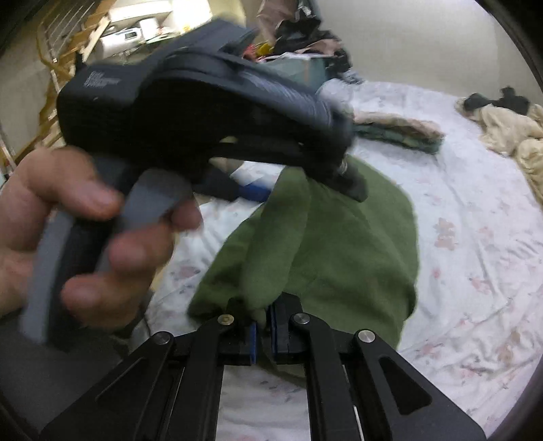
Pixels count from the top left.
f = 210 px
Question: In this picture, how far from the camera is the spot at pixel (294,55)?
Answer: It's roughly 67.4 centimetres from the lens.

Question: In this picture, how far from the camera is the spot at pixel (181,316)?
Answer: It's roughly 26.4 centimetres from the lens.

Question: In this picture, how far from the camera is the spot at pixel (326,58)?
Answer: It's roughly 93.1 centimetres from the lens.

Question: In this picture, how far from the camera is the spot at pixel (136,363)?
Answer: It's roughly 4.9 centimetres from the lens.

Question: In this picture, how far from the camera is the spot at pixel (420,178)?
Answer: It's roughly 36.8 centimetres from the lens.

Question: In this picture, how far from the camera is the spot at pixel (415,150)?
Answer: It's roughly 43.1 centimetres from the lens.

